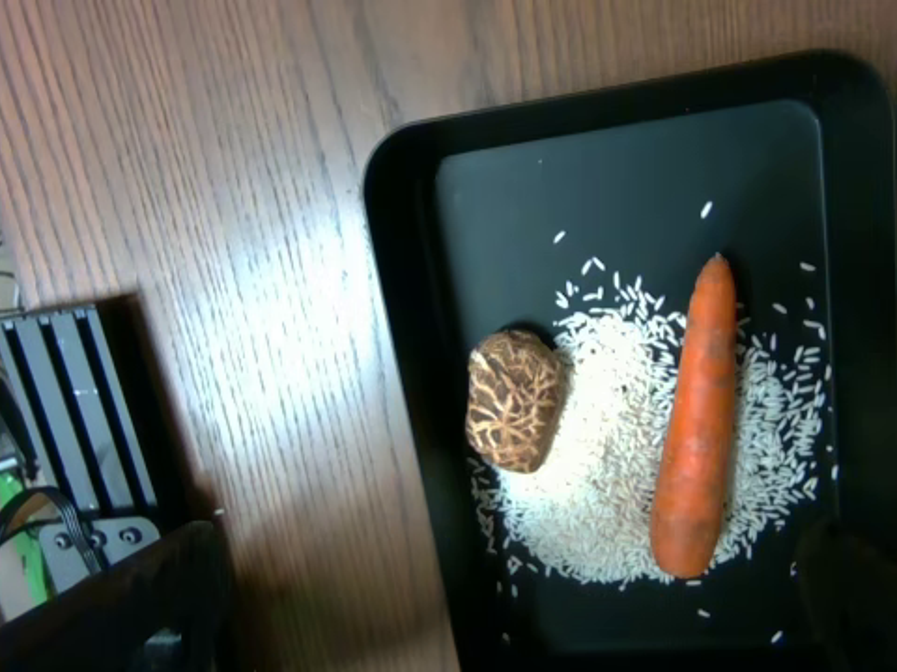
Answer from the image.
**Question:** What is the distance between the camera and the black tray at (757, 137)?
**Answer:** 0.237m

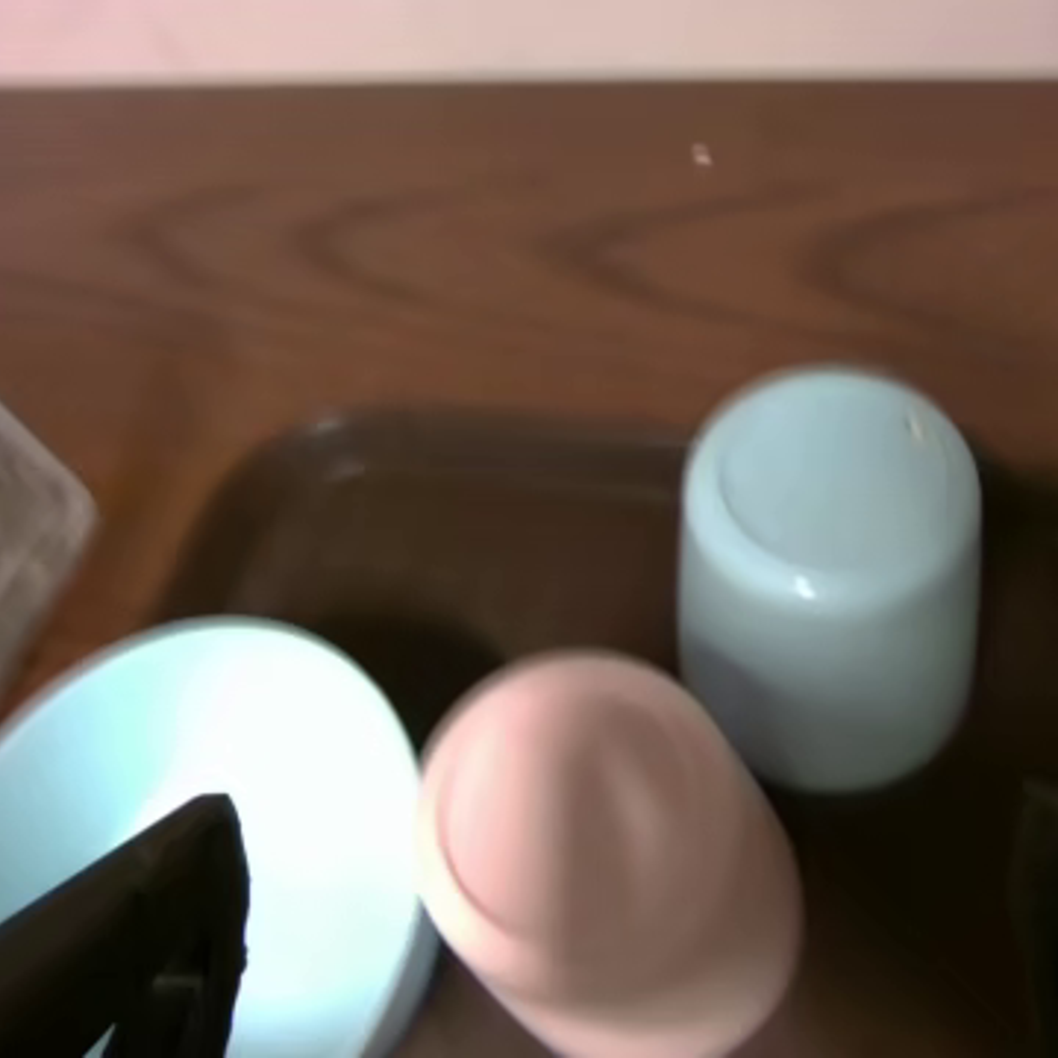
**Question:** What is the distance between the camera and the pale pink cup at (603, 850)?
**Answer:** 0.154m

